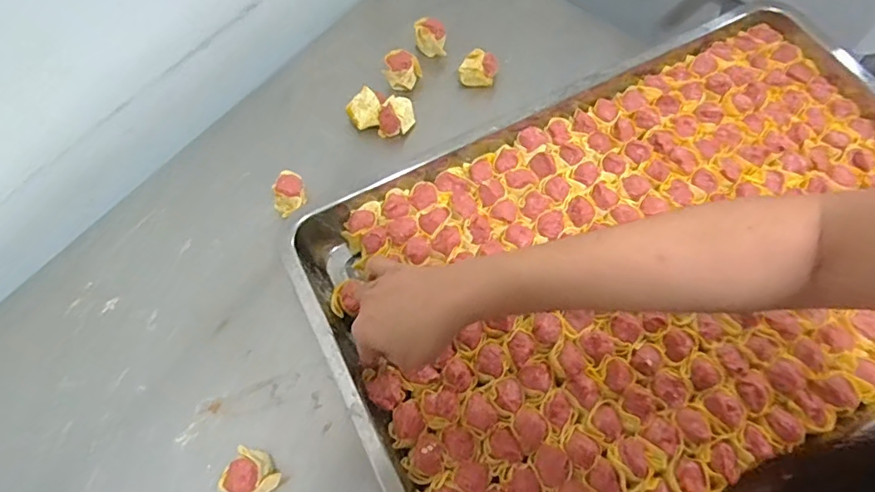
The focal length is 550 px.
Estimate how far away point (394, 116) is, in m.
0.577
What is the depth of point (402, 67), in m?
0.598
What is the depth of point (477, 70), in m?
0.606
